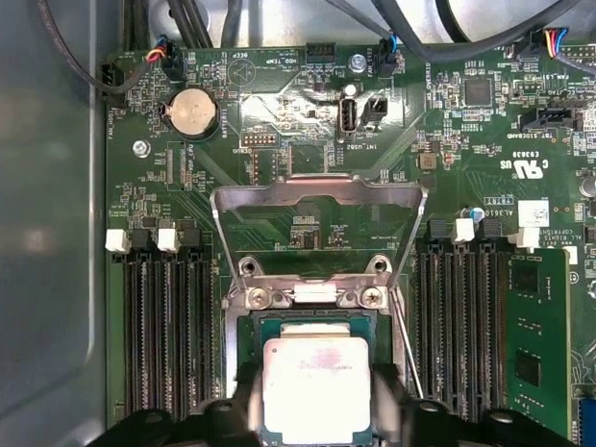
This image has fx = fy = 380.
What's the 3D distance point 363,292 to point 506,228?
Answer:
Around 0.067 meters, point to point.
how far away is point 212,62 from the camera in this shot
Answer:
Point 212,62 sits about 0.167 meters away.
From the camera, how far is point 363,292?
Answer:
0.156 meters from the camera.
Work out how far point 527,146 is from the camera's viewpoint.
Answer:
That's 0.164 meters.
